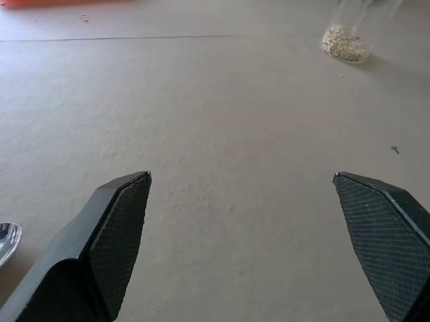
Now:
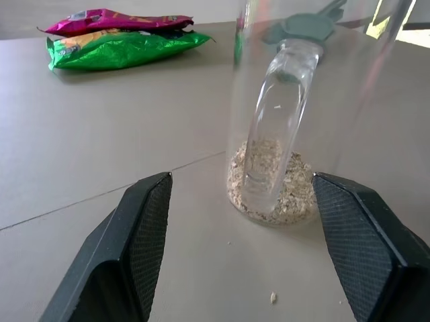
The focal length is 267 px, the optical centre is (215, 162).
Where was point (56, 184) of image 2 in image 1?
[240, 24]
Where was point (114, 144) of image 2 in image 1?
[259, 16]
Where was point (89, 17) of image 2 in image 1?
out of view
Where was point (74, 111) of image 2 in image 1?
out of view
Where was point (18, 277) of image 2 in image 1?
[244, 46]
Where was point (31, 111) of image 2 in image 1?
out of view
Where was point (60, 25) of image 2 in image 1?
out of view
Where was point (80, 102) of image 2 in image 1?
out of view
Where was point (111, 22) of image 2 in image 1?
out of view
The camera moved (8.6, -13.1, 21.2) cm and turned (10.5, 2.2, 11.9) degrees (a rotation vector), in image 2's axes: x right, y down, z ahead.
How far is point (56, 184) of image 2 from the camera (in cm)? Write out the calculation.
In image 1: (240, 24)
Lens distortion: small
Corrected for the turn = (240, 24) rotated by (-10.5, -2.2, -11.9) degrees = (206, 80)
Disparity in x = 206 − 56 = 150 px
Pixels from centre = 206 − 215 = -9 px
Depth = (focal length × move right − pixels from centre × move ahead) ÷ disparity = (267 × 8.6 − (-9) × 21.2) ÷ 150 = (2296.2 − (-190.8)) ÷ 150 = 2487 ÷ 150 = 16.6 cm
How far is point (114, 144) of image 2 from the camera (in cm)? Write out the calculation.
In image 1: (259, 16)
Lens distortion: small
Corrected for the turn = (259, 16) rotated by (-10.5, -2.2, -11.9) degrees = (222, 70)
Disparity in x = 222 − 114 = 108 px
Pixels from centre = 222 − 215 = 7 px
Depth = (focal length × move right − pixels from centre × move ahead) ÷ disparity = (267 × 8.6 − 7 × 21.2) ÷ 108 = (2296.2 − 148.4) ÷ 108 = 2147.8 ÷ 108 = 19.9 cm
